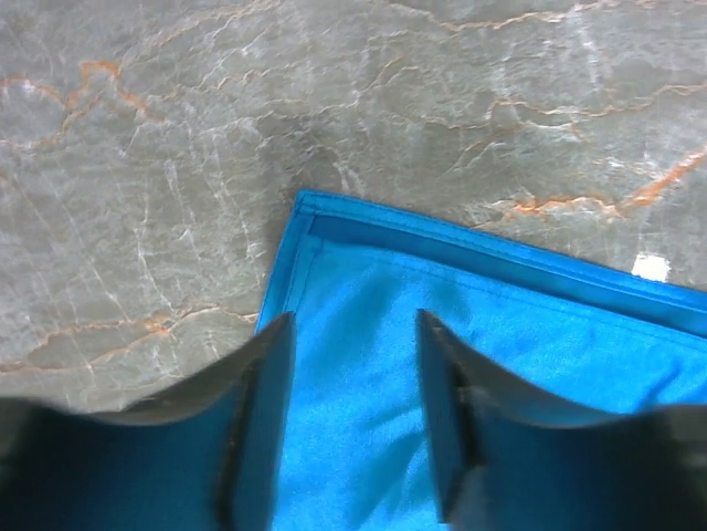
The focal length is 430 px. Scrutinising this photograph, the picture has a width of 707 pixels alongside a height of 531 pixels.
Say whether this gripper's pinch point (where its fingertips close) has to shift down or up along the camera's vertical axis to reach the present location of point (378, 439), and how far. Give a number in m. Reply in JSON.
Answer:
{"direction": "down", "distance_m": 0.059}

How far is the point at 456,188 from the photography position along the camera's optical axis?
0.569 ft

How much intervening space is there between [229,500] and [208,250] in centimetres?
11.3

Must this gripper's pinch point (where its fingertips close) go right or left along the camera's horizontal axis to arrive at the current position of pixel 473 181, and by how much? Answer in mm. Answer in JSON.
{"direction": "right", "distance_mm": 47}

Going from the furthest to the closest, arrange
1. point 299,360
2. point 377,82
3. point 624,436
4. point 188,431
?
point 299,360 → point 377,82 → point 188,431 → point 624,436

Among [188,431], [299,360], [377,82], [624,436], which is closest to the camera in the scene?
[624,436]

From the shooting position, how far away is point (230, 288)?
0.585ft

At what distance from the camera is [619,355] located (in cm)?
18.9

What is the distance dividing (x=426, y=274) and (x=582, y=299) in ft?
0.225

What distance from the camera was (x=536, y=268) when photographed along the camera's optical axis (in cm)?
18.0

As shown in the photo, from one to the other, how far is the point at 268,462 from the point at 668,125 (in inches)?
7.57

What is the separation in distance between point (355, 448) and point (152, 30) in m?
0.187

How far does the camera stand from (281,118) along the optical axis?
6.49 inches

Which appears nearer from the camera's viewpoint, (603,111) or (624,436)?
(624,436)

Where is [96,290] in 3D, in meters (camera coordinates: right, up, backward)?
(-0.108, -0.009, -0.176)

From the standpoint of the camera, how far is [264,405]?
0.108 m

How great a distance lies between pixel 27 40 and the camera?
0.509 ft

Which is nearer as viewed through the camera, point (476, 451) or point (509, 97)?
point (476, 451)

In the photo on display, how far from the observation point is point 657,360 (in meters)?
0.191

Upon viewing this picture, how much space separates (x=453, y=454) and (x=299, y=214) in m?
0.108

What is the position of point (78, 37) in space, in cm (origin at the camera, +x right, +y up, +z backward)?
(-10.2, 8.4, -15.6)

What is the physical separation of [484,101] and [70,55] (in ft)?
0.509

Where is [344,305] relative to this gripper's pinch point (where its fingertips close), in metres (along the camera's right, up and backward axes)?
(-0.005, 0.003, -0.029)

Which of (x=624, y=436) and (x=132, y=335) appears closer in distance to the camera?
(x=624, y=436)

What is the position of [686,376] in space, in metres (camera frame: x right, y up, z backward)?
(0.147, -0.049, -0.193)

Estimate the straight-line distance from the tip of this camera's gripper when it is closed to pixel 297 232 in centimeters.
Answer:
4.7

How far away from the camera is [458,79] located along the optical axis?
0.539 ft
